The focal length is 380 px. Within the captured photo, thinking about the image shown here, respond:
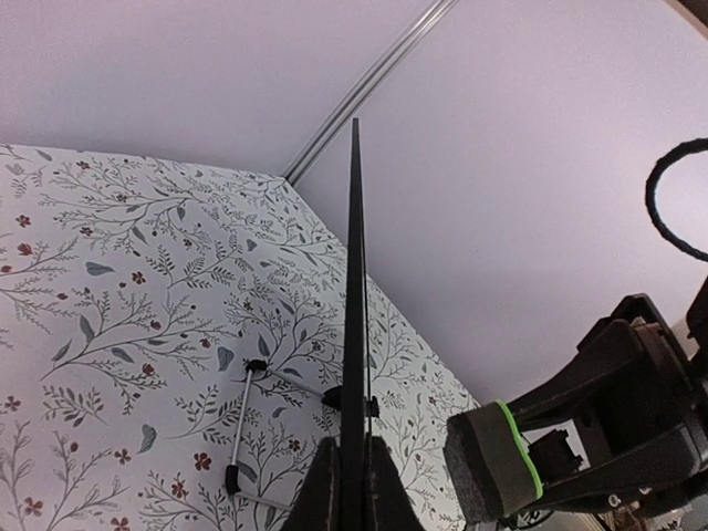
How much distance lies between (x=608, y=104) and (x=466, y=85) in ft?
0.988

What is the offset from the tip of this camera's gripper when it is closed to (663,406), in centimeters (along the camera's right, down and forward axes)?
(12.8, 0.8, 1.6)

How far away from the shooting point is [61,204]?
1.095 ft

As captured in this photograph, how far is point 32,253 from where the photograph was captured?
270 millimetres

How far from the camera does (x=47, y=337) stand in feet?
0.770

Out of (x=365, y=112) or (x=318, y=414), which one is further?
(x=365, y=112)

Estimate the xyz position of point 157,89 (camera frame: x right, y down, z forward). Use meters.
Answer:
(-0.275, -0.245, 0.452)

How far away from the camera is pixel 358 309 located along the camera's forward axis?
127 millimetres

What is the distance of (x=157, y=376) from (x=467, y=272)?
607 mm

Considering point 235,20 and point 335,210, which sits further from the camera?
point 335,210

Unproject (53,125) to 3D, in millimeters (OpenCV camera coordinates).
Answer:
(-387, -176, 364)

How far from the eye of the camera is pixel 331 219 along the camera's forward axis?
87.1cm

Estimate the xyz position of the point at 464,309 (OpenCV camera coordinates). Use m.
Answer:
(0.232, 0.100, 0.745)

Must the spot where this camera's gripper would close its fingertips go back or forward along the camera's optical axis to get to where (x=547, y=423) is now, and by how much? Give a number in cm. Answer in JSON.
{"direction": "forward", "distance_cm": 5.8}

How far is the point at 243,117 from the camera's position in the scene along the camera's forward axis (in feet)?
2.079

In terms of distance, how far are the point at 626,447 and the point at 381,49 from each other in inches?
32.24

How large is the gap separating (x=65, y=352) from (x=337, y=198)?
0.685 metres

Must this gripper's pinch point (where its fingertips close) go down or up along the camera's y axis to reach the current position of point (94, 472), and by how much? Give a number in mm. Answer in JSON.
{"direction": "down", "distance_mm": 98}

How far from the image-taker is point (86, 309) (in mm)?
284

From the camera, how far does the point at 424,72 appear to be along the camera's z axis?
74.6 centimetres

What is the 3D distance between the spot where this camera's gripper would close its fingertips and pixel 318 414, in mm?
331

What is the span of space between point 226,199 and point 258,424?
0.387 m

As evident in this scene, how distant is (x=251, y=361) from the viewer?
381 millimetres

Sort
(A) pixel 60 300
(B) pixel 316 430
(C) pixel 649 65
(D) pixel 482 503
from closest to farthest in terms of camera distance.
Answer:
(D) pixel 482 503 → (A) pixel 60 300 → (B) pixel 316 430 → (C) pixel 649 65

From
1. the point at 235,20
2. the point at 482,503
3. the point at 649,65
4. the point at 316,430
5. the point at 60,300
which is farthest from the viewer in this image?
the point at 649,65

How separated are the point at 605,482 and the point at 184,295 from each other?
0.402 meters

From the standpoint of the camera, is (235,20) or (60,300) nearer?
(60,300)
